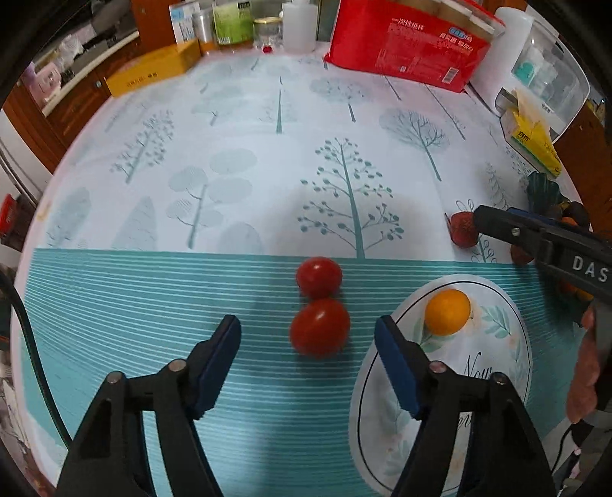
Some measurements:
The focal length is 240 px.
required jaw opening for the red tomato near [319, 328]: 3 cm.
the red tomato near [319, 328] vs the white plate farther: The white plate.
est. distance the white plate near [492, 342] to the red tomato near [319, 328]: 16 cm.
